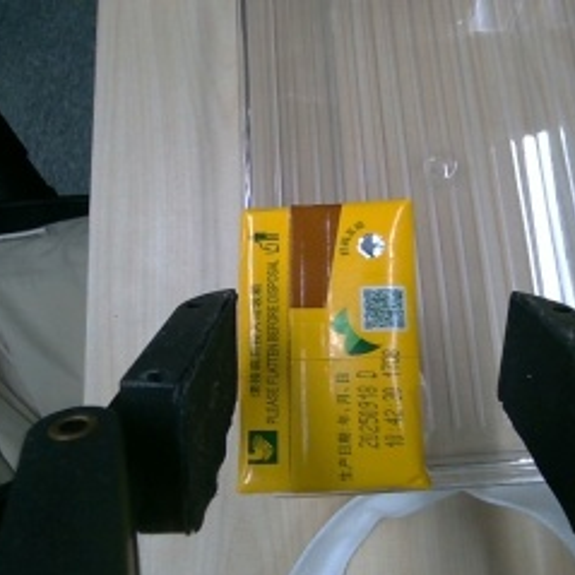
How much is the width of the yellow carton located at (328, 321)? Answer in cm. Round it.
Approximately 4 cm.

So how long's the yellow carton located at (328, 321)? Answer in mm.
Somewhere around 61 mm.

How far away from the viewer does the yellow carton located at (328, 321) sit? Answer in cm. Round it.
11 cm from the camera.

